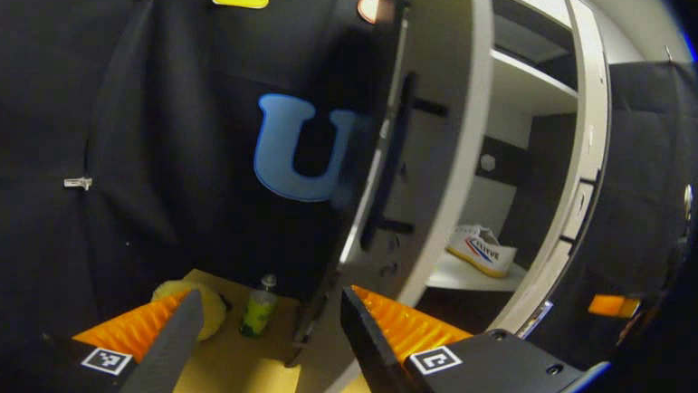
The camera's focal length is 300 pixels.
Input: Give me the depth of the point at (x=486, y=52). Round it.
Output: Approximately 15 cm.
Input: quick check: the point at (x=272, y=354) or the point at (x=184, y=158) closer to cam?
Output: The point at (x=272, y=354).
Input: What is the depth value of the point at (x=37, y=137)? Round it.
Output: Approximately 35 cm.
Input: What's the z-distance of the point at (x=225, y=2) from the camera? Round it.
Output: Approximately 61 cm.
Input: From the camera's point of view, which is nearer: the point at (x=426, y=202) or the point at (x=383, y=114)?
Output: The point at (x=426, y=202).
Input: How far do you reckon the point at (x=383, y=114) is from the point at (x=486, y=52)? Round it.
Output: Approximately 24 cm.
